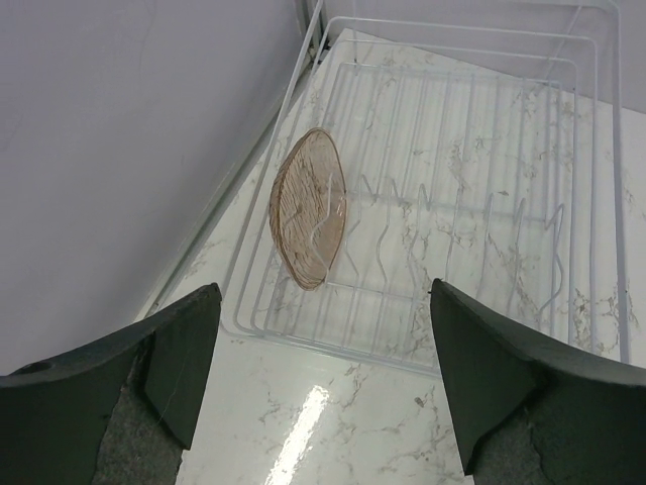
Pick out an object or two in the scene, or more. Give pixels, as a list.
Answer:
- pinkish see-through round dish (309, 222)

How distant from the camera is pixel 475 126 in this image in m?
0.49

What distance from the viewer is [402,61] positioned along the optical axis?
21.23 inches

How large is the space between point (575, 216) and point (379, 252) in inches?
8.70

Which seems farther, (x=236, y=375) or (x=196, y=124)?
(x=196, y=124)

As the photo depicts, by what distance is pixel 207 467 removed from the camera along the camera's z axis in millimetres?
377

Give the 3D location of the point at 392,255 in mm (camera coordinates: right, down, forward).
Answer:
(70, 13, 438)

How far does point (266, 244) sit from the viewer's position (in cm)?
45.8

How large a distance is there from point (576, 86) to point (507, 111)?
84 mm

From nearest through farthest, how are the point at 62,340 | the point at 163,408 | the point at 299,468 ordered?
the point at 163,408 → the point at 299,468 → the point at 62,340

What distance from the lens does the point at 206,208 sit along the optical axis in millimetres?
532

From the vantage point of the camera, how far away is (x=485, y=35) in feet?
1.57

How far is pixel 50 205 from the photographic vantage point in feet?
1.08

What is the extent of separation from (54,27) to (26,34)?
0.02 meters

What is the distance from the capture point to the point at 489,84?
1.675 feet

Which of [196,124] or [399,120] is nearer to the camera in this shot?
[196,124]

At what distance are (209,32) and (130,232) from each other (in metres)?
0.23

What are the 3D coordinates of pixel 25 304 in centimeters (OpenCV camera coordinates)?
(-26.7, 5.4, 34.5)
